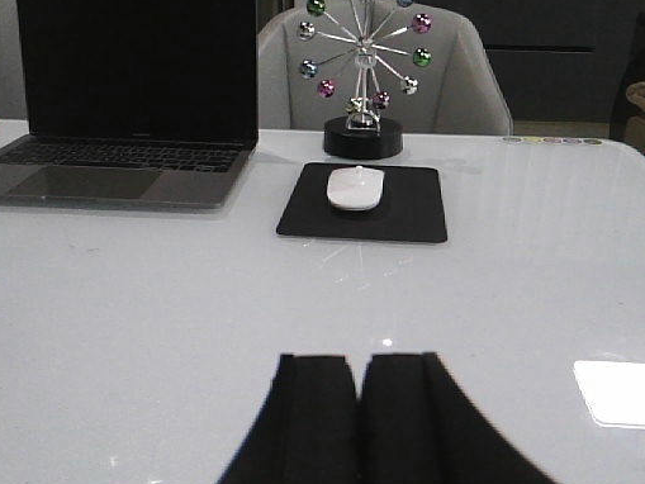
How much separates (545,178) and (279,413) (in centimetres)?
68.9

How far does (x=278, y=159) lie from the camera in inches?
30.51

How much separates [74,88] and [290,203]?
357 millimetres

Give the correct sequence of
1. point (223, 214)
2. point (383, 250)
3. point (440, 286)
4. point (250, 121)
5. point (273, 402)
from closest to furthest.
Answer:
point (273, 402) < point (440, 286) < point (383, 250) < point (223, 214) < point (250, 121)

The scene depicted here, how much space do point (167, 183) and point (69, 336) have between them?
26.7 cm

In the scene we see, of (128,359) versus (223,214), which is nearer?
(128,359)

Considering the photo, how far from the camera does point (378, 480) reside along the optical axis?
3.31 inches

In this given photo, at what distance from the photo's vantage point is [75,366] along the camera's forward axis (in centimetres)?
41.2

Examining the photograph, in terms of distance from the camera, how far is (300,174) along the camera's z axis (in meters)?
0.73

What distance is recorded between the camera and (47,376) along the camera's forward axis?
40.4cm

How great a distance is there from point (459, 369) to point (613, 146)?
1.846 ft

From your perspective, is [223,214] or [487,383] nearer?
[487,383]

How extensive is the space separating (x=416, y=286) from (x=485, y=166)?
12.32 inches

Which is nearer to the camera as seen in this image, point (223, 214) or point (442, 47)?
point (223, 214)

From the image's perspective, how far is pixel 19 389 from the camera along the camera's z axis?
1.289ft

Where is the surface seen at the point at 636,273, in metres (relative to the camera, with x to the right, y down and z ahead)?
(0.265, 0.026, 0.520)

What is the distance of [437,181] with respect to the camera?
708mm

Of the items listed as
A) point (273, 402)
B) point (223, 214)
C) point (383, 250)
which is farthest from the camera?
point (223, 214)

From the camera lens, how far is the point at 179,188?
66.2cm

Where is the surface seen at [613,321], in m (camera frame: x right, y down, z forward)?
(0.215, 0.058, 0.456)

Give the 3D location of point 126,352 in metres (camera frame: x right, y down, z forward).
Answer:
(-0.131, 0.074, 0.425)

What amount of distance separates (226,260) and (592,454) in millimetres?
320

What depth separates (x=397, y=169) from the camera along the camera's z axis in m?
0.74
